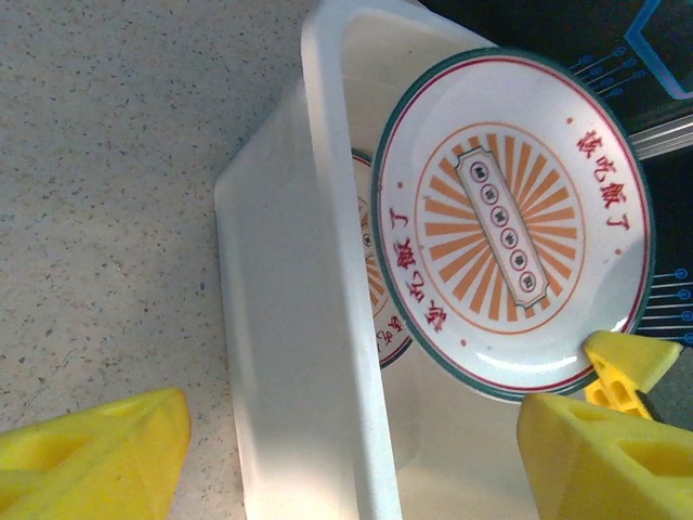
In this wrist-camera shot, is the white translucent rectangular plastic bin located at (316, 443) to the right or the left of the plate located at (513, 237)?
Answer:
left
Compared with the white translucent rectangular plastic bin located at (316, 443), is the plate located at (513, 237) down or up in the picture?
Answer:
up
